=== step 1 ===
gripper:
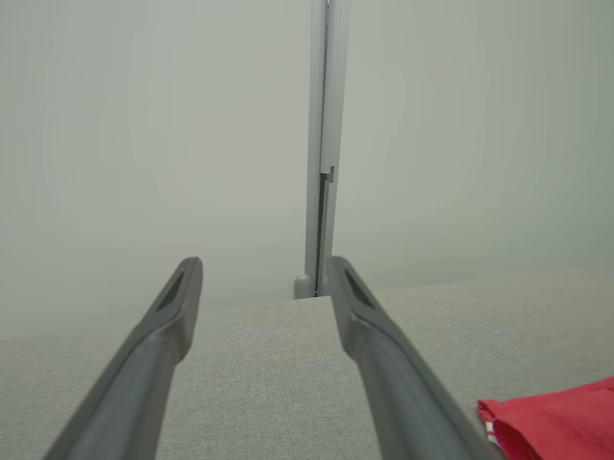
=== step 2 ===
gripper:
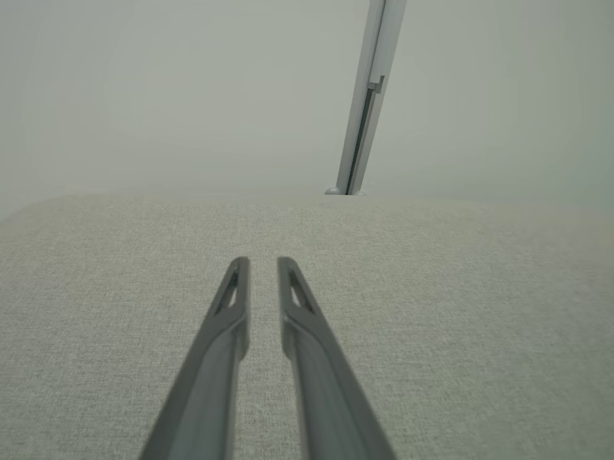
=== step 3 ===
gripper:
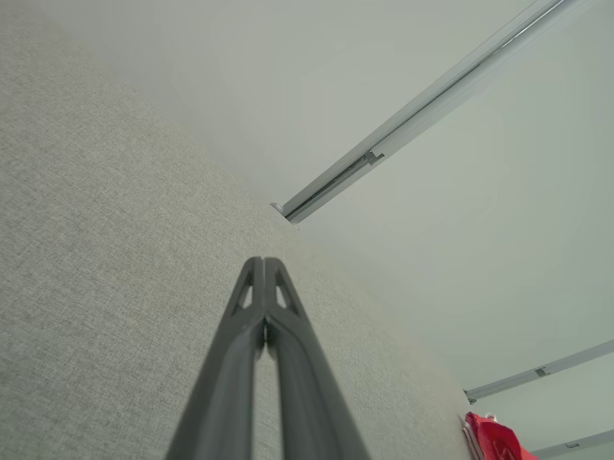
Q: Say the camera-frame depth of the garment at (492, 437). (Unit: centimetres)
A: 48.6
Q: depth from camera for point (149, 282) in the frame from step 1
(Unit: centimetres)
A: 68.5
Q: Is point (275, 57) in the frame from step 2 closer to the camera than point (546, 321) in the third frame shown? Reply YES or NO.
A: YES.
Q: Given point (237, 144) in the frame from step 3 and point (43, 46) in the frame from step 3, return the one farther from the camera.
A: point (237, 144) in the frame from step 3
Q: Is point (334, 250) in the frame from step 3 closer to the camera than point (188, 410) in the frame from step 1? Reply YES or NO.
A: NO.
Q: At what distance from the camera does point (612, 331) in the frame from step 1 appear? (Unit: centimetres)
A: 38.7
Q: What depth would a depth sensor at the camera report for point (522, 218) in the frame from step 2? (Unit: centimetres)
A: 47.5
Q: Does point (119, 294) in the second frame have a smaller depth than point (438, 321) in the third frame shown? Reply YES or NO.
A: YES.
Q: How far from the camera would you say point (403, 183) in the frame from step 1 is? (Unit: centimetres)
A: 75.2
